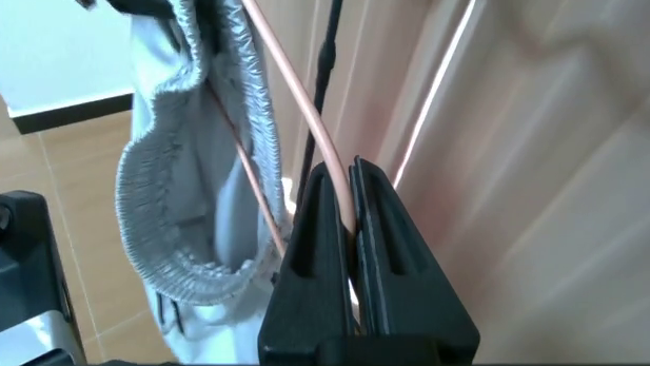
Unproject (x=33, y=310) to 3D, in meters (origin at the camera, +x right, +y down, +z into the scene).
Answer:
(-0.352, 0.154, 0.402)

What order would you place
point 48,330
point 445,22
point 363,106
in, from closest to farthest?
point 48,330, point 445,22, point 363,106

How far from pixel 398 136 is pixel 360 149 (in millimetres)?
152

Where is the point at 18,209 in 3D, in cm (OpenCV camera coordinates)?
(-43.8, 3.8, 47.7)

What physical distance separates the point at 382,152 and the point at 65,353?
701 mm

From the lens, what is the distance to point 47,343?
0.374 meters

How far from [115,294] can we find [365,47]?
121.1 cm

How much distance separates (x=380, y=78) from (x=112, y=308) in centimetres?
119.8

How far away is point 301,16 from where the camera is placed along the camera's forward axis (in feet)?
2.714

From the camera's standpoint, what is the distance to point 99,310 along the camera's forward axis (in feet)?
3.898

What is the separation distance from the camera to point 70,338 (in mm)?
397

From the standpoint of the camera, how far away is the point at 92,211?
146.9 cm

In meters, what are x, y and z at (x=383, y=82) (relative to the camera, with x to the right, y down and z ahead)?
(0.129, -0.218, 0.750)

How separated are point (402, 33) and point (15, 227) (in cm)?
69.7

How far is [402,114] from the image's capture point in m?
0.750

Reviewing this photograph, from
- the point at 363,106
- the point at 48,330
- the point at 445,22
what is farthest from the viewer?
the point at 363,106

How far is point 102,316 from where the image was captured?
1.176 metres

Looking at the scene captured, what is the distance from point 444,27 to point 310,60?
37.0cm

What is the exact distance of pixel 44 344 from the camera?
37.3 cm

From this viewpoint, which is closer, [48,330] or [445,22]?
[48,330]

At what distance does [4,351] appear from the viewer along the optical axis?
14.22 inches

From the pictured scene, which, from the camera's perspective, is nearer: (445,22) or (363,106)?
(445,22)
